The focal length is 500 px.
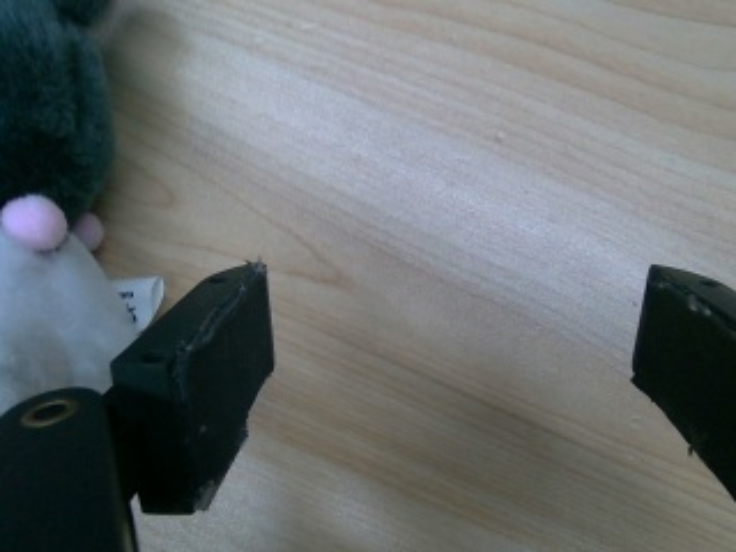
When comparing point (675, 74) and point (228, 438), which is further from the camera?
point (675, 74)

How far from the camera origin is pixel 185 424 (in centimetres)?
6.7

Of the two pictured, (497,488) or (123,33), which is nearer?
(497,488)

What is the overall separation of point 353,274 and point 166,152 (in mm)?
59

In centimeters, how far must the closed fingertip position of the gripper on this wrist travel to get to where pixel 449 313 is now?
2.0

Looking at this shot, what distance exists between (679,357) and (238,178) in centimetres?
11.1

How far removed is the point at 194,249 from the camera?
5.21 inches

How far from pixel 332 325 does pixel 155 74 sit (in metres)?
0.085

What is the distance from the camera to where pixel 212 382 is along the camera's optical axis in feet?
0.246

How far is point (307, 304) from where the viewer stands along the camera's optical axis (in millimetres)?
130

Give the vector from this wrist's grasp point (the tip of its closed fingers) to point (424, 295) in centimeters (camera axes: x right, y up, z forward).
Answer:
(-0.4, 0.1, 2.0)

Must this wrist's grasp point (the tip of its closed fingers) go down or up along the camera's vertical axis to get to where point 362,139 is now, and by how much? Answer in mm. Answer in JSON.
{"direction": "up", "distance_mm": 44}

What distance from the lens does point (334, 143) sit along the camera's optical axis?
0.456ft

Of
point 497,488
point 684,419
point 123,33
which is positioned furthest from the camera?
point 123,33

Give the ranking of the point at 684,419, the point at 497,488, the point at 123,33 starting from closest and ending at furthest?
the point at 684,419
the point at 497,488
the point at 123,33

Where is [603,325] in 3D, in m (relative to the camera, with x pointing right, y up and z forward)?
(0.064, -0.013, 0.130)

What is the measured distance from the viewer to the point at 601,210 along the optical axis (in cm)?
13.7

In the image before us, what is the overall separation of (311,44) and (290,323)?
0.080 meters

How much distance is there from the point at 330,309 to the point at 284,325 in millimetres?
12

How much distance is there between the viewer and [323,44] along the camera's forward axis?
145 mm

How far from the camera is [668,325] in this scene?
8.3cm

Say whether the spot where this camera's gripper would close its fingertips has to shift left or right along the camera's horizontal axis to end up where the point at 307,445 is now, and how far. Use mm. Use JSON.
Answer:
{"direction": "left", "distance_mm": 34}

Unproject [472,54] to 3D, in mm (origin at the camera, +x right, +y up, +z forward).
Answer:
(31, 66, 145)

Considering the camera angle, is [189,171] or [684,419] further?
[189,171]

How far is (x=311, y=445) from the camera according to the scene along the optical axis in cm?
12.4

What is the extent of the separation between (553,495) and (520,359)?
35 millimetres

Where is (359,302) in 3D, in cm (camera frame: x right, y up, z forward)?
(-0.2, -0.7, 13.0)
